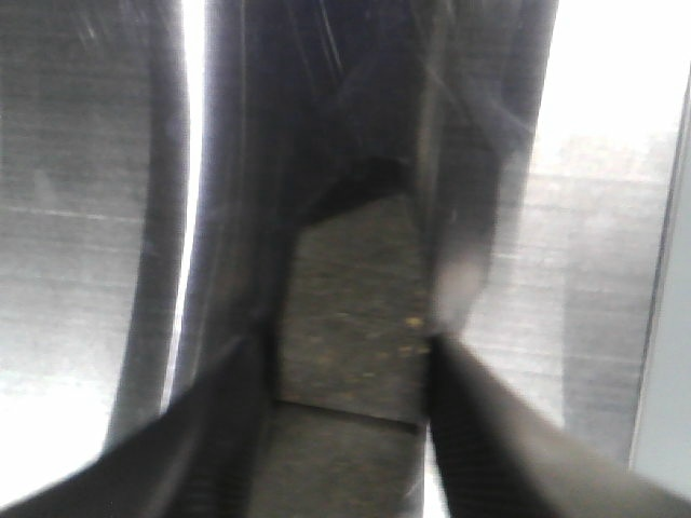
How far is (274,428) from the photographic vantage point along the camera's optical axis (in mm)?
109

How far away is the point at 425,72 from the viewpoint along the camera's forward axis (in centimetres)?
12.7

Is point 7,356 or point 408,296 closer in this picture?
point 408,296

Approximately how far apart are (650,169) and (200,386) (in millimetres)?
113

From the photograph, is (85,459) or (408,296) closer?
(408,296)

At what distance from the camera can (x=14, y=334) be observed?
0.14 meters

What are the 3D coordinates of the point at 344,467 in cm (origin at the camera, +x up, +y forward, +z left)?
(-4.5, 10.7, 0.0)

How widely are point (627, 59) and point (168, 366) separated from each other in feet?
0.45

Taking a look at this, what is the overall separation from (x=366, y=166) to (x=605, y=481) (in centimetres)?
8.7

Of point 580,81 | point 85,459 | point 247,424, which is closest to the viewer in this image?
point 247,424

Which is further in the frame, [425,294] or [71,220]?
[71,220]

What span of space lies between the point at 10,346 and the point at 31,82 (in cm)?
7.1

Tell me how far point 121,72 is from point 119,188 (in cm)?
2.9

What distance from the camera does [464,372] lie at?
93mm

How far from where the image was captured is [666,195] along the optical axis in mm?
130

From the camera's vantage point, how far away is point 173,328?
0.14m

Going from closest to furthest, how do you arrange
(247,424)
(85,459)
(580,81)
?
(247,424), (580,81), (85,459)

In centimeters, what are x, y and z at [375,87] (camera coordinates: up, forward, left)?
(3.7, 12.9, -0.7)

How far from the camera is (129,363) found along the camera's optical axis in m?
0.14

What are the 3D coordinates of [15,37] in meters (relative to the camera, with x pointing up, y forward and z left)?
(0.051, 0.133, 0.082)

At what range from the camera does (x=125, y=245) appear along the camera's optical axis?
0.14 m

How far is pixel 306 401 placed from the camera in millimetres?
110
